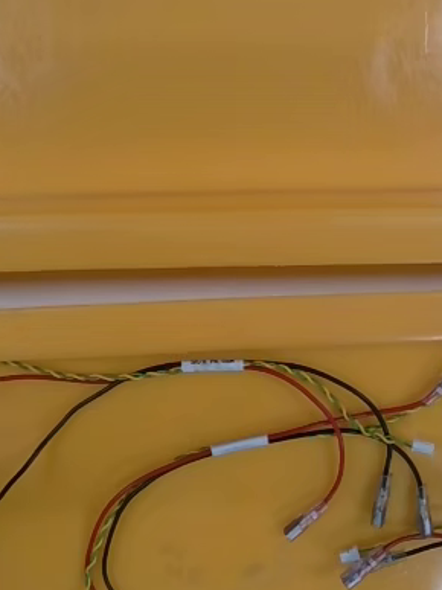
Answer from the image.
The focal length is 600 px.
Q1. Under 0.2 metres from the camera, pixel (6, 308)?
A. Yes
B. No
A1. A

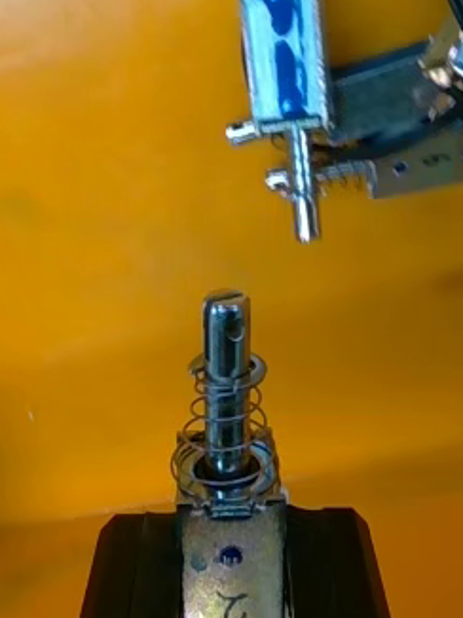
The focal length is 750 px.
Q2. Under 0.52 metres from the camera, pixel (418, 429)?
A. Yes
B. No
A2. A

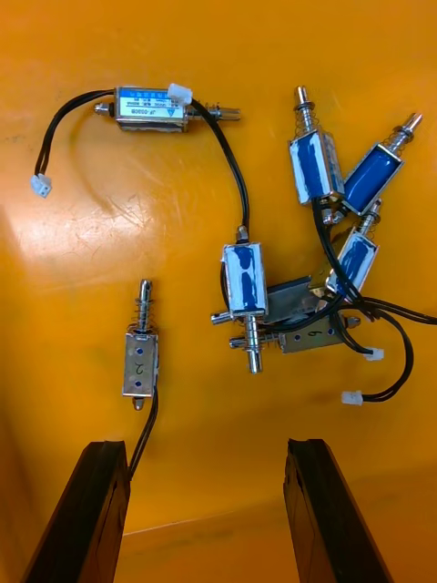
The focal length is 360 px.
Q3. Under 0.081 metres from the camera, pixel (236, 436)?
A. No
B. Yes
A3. A

